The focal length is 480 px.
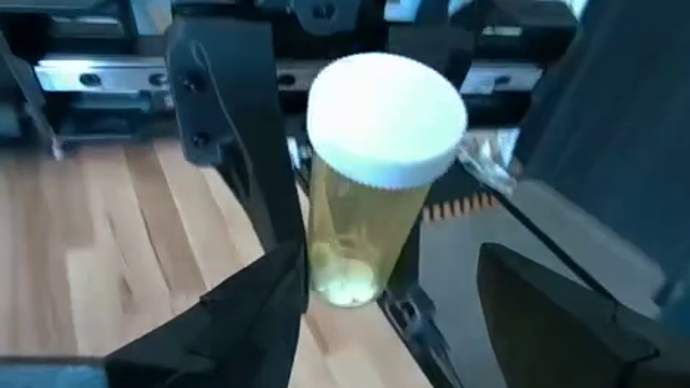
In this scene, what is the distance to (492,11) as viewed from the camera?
6.73 inches

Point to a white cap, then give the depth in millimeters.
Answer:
(384,118), 79 millimeters

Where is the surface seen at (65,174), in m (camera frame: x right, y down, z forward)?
(-0.367, -0.026, 0.635)

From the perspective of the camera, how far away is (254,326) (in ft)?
0.22

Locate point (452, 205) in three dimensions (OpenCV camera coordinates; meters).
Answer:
(0.505, 0.054, 2.226)

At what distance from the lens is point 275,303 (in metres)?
0.08

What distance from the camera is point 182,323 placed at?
0.222 feet

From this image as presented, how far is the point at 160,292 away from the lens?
526mm

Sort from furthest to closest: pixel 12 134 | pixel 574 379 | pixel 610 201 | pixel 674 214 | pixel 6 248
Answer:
1. pixel 610 201
2. pixel 674 214
3. pixel 12 134
4. pixel 6 248
5. pixel 574 379

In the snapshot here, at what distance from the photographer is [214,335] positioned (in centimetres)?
6.4

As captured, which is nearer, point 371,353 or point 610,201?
point 371,353

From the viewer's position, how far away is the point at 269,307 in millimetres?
75

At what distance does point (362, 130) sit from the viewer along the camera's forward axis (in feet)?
0.25

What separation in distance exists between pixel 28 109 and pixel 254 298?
69.6cm

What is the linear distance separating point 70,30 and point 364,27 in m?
0.10

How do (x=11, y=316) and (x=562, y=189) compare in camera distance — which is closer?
(x=11, y=316)

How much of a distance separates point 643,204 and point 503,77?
2298 mm

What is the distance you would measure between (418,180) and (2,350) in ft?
1.66
